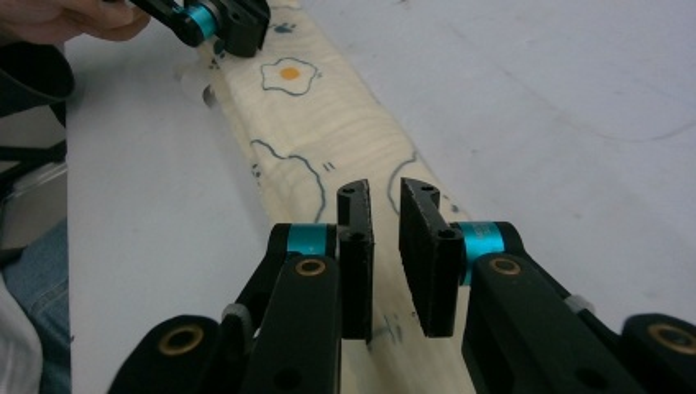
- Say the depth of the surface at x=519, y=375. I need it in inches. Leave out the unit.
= 1.9
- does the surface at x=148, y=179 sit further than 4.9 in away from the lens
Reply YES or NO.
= YES
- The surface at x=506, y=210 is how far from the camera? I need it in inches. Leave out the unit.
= 5.9
